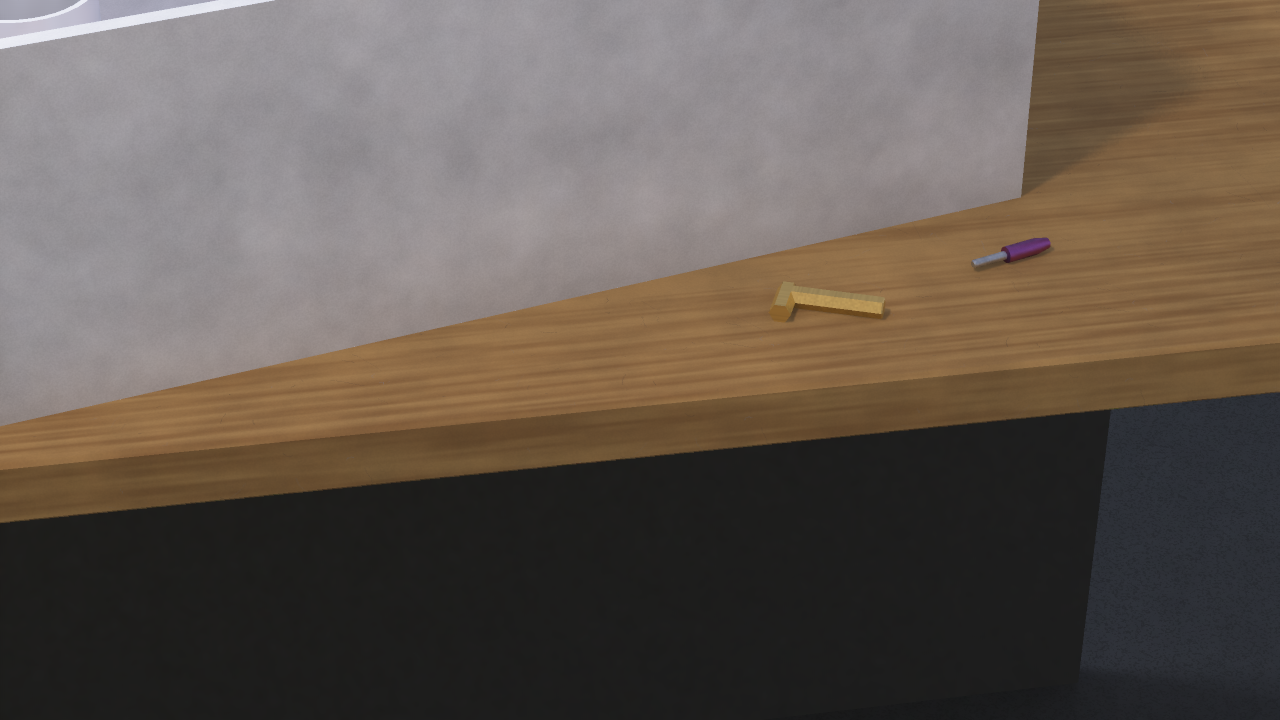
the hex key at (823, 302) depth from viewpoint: 1.20 m
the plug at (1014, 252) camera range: 1.23 m
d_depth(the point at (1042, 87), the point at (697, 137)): 0.19 m
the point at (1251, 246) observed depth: 1.25 m
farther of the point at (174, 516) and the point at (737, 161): the point at (174, 516)
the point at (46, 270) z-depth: 1.10 m
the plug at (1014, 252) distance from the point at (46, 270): 0.43 m
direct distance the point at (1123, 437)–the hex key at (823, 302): 1.36 m
